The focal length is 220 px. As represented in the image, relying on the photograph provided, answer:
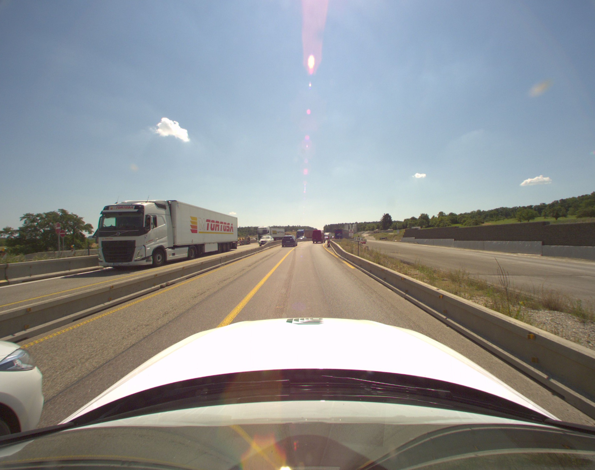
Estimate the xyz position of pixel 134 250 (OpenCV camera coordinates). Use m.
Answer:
(-8.96, 0.87, 11.95)

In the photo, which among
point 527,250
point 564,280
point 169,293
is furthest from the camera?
point 527,250

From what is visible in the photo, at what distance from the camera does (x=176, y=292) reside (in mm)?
6277

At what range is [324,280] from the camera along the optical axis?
7.25 m

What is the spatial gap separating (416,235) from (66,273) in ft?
261

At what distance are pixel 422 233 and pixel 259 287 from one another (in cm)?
7423

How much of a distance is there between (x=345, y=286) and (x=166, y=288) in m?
5.41

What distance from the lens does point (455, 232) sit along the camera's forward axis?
53781mm

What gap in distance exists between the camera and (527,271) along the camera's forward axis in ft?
60.4

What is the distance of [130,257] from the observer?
12.0m

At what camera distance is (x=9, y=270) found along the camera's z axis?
8.68 m

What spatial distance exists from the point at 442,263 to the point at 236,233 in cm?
2321

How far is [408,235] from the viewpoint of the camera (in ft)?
261

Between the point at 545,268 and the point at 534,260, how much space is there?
8985 millimetres

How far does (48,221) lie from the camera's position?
48.4m

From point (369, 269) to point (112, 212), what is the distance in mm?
13620

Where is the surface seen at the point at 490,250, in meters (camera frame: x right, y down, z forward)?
(36.64, 3.21, 43.22)

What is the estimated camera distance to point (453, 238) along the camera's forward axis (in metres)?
54.2

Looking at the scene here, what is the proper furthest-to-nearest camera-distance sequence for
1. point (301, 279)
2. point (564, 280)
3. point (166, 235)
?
1. point (564, 280)
2. point (166, 235)
3. point (301, 279)

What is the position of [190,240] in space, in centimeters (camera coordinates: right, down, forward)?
(-809, 51, 1626)

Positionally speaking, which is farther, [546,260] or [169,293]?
[546,260]

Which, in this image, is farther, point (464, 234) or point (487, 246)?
point (464, 234)
